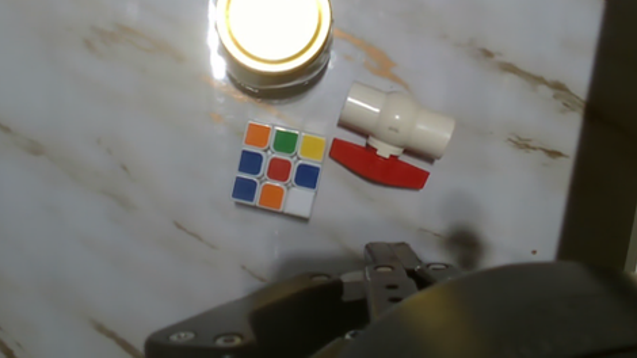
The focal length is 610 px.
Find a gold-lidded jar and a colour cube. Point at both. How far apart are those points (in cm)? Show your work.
Gold-lidded jar: pixel (273, 25), depth ≈ 37.1 cm
Colour cube: pixel (277, 182), depth ≈ 40.1 cm
Gap in the image plane ≈ 9.9 cm
Depth gap = 40.1 - 37.1 = 3.0 cm
Straight-line distance = √(gap in the image plane² + depth gap²) = √(9.9² + 3.0²) = 10.3 cm
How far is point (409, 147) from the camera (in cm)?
43.0
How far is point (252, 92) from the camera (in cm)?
45.5
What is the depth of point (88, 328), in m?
0.449
